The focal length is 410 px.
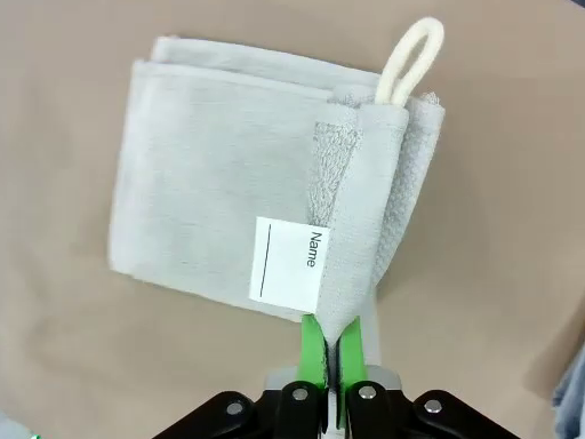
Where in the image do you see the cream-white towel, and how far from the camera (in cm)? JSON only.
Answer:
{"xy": [216, 191], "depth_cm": 29.7}

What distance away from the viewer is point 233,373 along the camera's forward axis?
0.336 meters

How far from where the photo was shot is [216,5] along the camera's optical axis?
263mm

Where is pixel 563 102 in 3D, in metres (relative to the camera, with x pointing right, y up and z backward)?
(0.192, 0.085, -0.243)

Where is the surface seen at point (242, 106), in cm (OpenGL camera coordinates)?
(-3.5, 7.8, -27.8)

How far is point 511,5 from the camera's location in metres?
0.233

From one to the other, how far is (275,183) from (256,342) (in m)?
0.130

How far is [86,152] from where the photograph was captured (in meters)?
0.306

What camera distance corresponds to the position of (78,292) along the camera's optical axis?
341mm

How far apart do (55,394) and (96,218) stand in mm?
234

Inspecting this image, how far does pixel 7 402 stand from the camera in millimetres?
413

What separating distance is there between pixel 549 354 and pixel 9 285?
517 millimetres

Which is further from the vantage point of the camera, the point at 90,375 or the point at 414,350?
the point at 90,375

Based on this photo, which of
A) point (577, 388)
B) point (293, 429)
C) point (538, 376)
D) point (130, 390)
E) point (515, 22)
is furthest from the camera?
point (130, 390)

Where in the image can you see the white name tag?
(289, 261)

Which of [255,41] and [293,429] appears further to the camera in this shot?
[255,41]

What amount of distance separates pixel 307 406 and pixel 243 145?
0.714 feet

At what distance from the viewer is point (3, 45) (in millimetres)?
294

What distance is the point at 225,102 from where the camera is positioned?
0.917 feet
